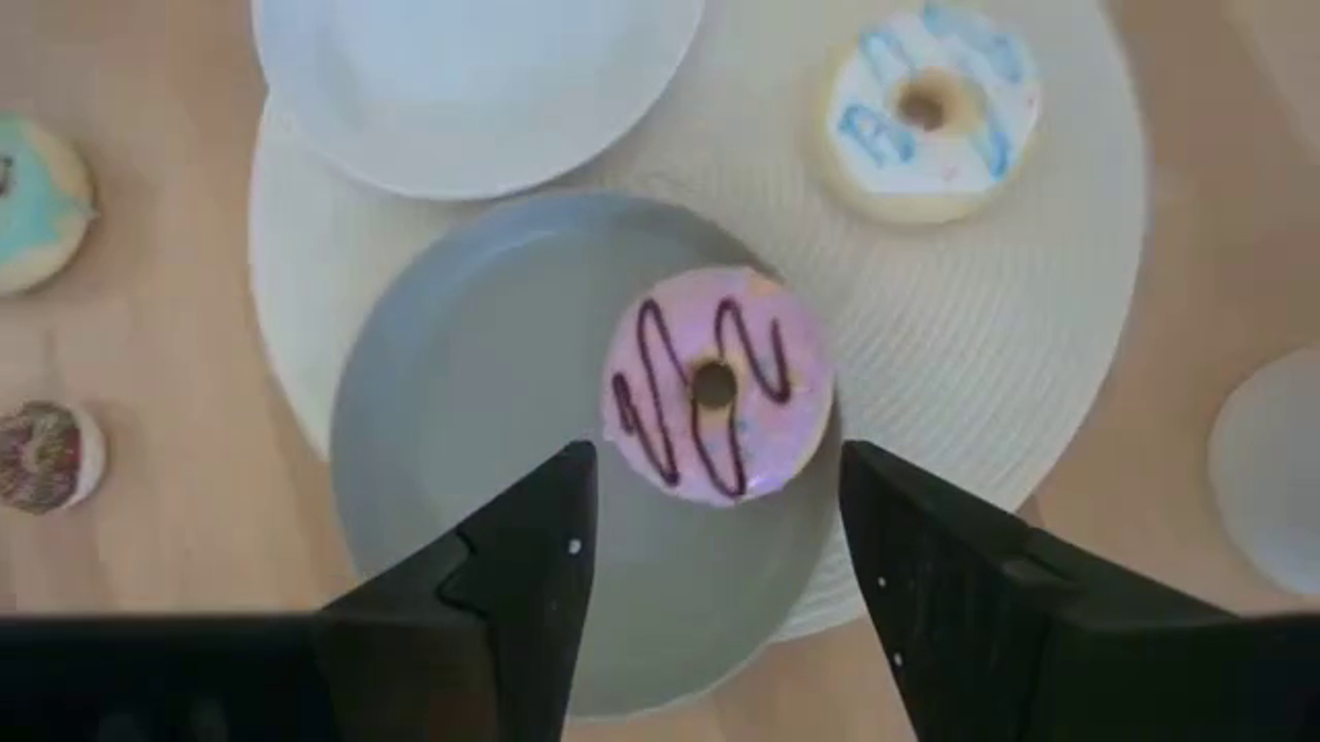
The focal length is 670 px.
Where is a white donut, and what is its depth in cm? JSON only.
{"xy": [922, 130], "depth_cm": 24.1}
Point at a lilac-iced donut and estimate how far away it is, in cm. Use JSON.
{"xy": [716, 398], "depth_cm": 18.2}
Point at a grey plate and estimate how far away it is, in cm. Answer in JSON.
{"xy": [469, 388], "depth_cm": 26.4}
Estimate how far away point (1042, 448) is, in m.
0.243
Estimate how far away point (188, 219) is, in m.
0.304
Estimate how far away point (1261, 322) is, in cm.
23.9
